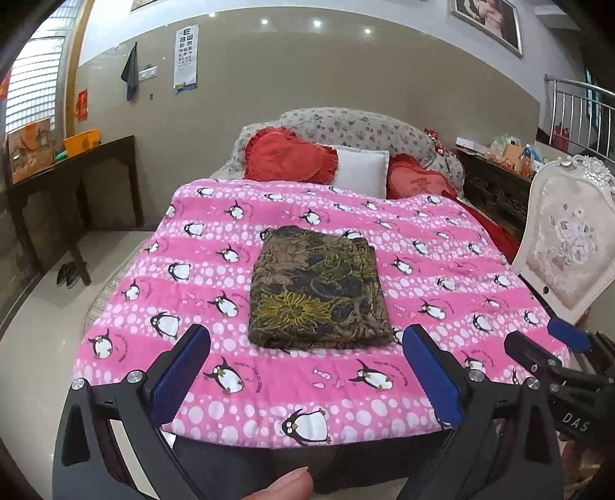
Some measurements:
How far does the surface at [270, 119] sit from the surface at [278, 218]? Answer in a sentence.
It's about 102.9 centimetres.

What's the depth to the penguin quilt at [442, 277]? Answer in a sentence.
Its depth is about 48.6 centimetres.

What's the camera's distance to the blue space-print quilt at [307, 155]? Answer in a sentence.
I can't spot any blue space-print quilt.

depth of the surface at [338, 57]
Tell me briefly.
Roughly 102.3 centimetres.

